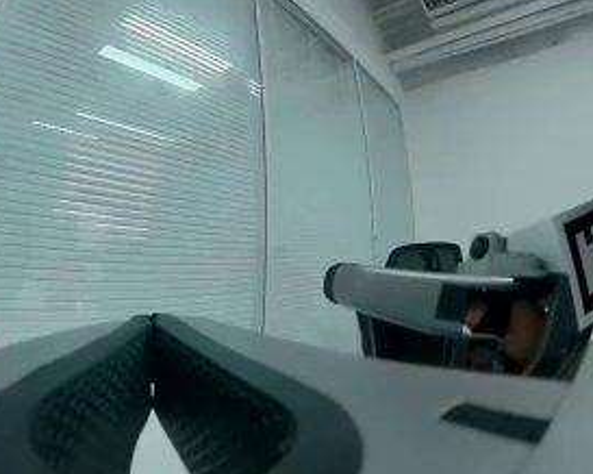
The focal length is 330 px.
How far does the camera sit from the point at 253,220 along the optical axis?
1.104 metres

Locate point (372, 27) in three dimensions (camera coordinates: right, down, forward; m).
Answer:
(0.785, -1.716, 2.627)

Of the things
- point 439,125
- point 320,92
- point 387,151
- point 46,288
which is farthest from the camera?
point 439,125

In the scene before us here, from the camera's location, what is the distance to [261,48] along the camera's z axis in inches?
47.02

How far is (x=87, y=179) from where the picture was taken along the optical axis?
2.018 ft

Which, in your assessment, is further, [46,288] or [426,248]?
[426,248]

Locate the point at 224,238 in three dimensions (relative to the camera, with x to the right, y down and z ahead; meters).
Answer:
(-0.209, 0.007, 0.993)

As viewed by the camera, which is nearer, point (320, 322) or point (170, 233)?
point (170, 233)

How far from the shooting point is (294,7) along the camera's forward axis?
147.0 centimetres

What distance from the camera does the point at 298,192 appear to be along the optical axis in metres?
1.347

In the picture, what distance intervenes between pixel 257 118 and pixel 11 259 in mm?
929

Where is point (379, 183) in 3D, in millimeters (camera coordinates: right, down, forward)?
(524, -318, 2188)

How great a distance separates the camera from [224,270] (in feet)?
3.256

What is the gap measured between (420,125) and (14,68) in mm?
3123

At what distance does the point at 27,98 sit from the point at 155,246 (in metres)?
0.477

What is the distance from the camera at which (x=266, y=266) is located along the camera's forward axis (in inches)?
45.29

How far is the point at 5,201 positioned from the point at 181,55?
2.220 feet

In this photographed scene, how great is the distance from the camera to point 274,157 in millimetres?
1217

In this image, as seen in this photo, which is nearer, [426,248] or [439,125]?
[426,248]

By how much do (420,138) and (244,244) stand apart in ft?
8.019

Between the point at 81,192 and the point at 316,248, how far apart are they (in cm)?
100.7

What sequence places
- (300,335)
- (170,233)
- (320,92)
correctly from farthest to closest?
1. (320,92)
2. (300,335)
3. (170,233)

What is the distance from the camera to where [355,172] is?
6.112ft
